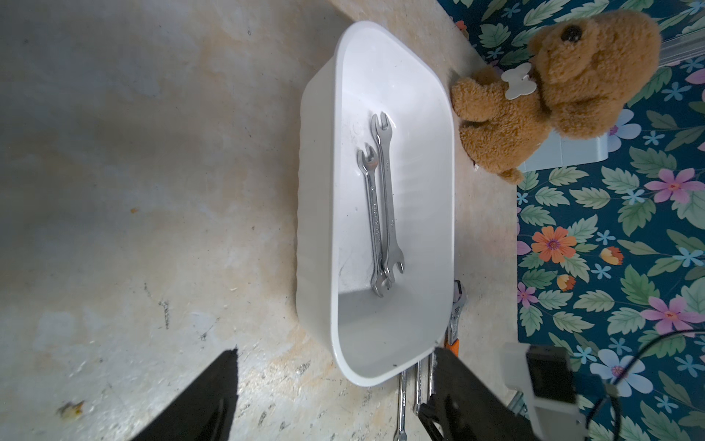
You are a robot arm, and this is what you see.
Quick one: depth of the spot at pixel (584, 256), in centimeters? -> 59.0
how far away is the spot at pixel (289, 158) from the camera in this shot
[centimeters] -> 20.3
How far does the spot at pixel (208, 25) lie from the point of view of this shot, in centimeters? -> 16.6
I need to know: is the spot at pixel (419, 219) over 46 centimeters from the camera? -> No.
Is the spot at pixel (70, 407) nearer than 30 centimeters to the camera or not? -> Yes.
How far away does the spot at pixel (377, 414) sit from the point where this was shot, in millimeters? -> 269
